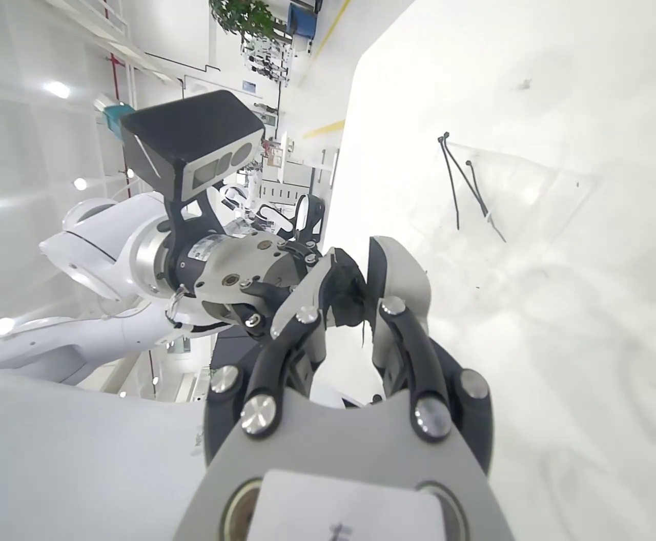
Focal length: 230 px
Is the tray at column 538, row 194 more remote from the camera than the spot at column 588, row 177? Write 1 for yes and 0 for no. Answer: 1
The spot at column 163, row 79 to the tray at column 538, row 194, how far? (in inches) Answer: Approximately 321.6 in.
Camera distance of the spot at column 243, row 200? (in inches) Answer: Looks like 110.9 in.
Can you tell how far the spot at column 269, row 65 is from the camera? (in inches) Answer: Depth: 205.7 in.
What's the distance from my viewpoint to the spot at column 354, row 109? (in inches) Answer: 22.8 in.
please estimate depth for the spot at column 595, row 191
(in inches) Answer: 6.0 in from the camera.
From the camera, how far is the spot at column 119, row 128? (in inches) Answer: Estimated at 3.9 in.
